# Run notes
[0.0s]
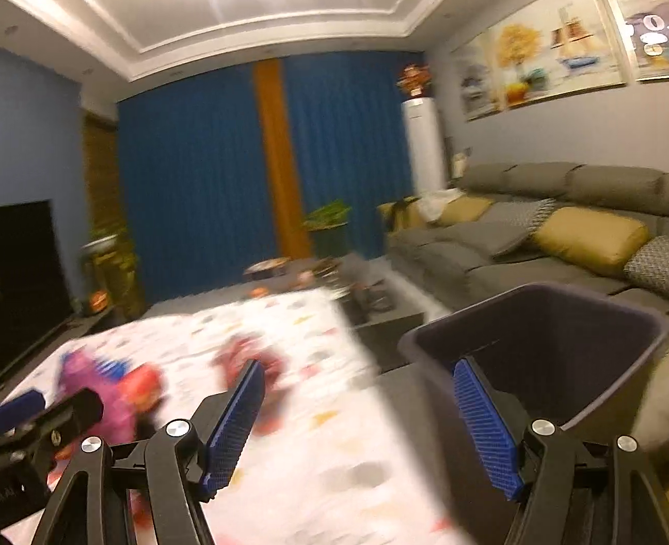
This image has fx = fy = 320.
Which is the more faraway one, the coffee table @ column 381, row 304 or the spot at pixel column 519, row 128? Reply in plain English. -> Between the coffee table @ column 381, row 304 and the spot at pixel column 519, row 128, the one lying at greater depth is the spot at pixel column 519, row 128.
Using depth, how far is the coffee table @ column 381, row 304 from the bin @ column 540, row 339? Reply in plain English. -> The estimated distance from the bin @ column 540, row 339 to the coffee table @ column 381, row 304 is 0.79 meters.
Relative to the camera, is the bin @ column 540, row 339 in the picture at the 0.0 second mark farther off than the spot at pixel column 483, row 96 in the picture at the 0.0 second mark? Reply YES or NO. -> NO
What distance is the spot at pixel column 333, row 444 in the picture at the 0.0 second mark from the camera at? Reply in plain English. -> The spot at pixel column 333, row 444 in the picture at the 0.0 second mark appears at a camera distance of 0.27 meters.
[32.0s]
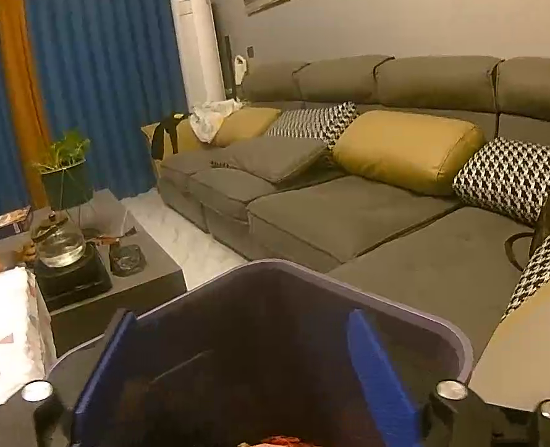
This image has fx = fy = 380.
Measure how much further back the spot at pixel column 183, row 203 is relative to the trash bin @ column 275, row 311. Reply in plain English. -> The offset in depth of the spot at pixel column 183, row 203 relative to the trash bin @ column 275, row 311 is 1.93 meters.
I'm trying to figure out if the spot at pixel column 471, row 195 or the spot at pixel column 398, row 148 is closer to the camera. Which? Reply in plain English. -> Measured from the camera, the closer of the spot at pixel column 471, row 195 and the spot at pixel column 398, row 148 is the spot at pixel column 471, row 195.
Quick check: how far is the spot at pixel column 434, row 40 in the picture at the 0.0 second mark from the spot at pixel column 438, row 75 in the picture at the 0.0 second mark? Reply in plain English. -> Between the spot at pixel column 434, row 40 in the picture at the 0.0 second mark and the spot at pixel column 438, row 75 in the picture at the 0.0 second mark, the distance is 0.42 meters.
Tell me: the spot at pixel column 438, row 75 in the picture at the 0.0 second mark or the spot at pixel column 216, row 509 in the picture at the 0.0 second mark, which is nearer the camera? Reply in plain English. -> Between the spot at pixel column 438, row 75 in the picture at the 0.0 second mark and the spot at pixel column 216, row 509 in the picture at the 0.0 second mark, the one more in the foreground is the spot at pixel column 216, row 509 in the picture at the 0.0 second mark.
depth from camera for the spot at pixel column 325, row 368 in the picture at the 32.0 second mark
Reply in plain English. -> The distance between the camera and the spot at pixel column 325, row 368 in the picture at the 32.0 second mark comes out to 0.31 meters.
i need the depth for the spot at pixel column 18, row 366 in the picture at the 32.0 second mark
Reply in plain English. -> Relative to the camera, the spot at pixel column 18, row 366 in the picture at the 32.0 second mark sits at a depth of 0.31 meters.
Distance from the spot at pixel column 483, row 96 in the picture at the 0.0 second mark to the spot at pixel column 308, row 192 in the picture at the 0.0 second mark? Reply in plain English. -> A straight line from the spot at pixel column 308, row 192 in the picture at the 0.0 second mark to the spot at pixel column 483, row 96 in the picture at the 0.0 second mark would be 1.98 meters long.
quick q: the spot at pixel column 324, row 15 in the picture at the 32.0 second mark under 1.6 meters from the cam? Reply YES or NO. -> NO
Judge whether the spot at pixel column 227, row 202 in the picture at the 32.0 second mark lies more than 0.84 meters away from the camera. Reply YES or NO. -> YES
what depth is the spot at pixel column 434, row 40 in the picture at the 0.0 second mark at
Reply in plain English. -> From the look of it, the spot at pixel column 434, row 40 in the picture at the 0.0 second mark is 2.68 meters from the camera.
